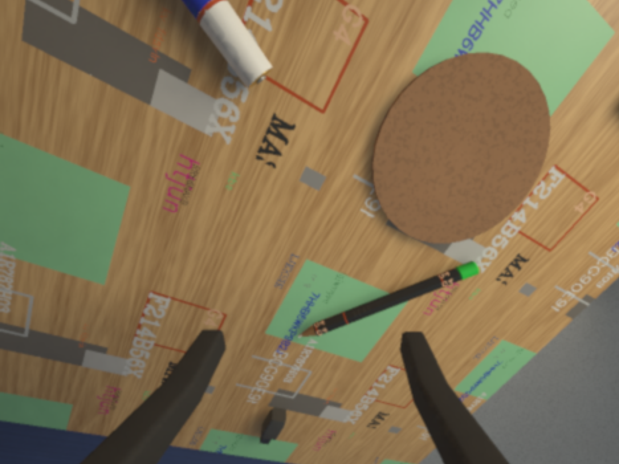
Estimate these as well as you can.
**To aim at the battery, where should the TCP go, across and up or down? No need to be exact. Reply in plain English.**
Needs 31 millimeters left and 119 millimeters up to point at the battery.

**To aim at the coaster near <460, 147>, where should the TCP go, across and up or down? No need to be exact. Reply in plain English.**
Needs 78 millimeters right and 75 millimeters up to point at the coaster.

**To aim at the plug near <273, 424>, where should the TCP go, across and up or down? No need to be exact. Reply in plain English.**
Needs 41 millimeters left and 134 millimeters down to point at the plug near <273, 424>.

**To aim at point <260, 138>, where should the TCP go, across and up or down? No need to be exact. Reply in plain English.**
Needs 28 millimeters left and 80 millimeters up to point at point <260, 138>.

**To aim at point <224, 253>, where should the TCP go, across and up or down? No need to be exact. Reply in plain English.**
Needs 56 millimeters left and 16 millimeters up to point at point <224, 253>.

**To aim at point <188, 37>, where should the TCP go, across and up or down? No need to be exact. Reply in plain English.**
Needs 52 millimeters left and 121 millimeters up to point at point <188, 37>.

